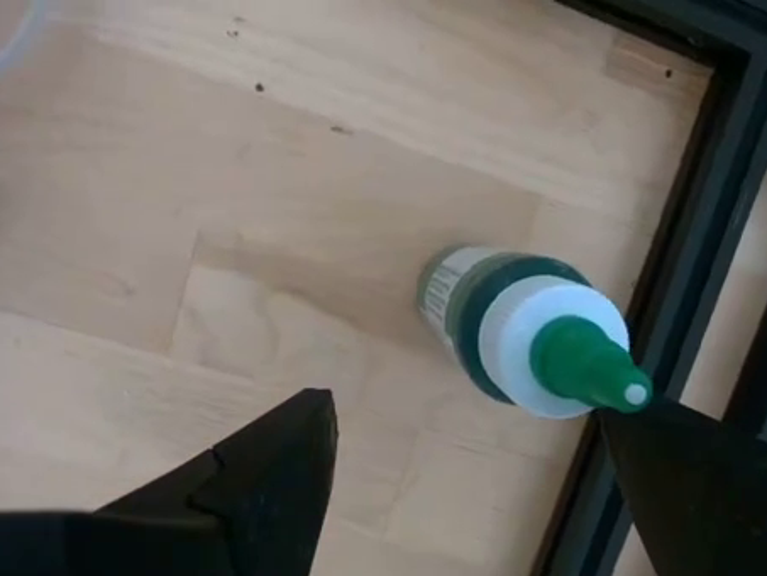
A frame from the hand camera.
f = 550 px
the black frame rail at column 671, row 322 left-right relation to gripper	Right.
the black frame rail at column 671, row 322 forward offset from fingertips along the gripper's pointing direction	0.08 meters.
distance from fingertips to the small food coloring bottle at column 527, row 331	0.02 meters.
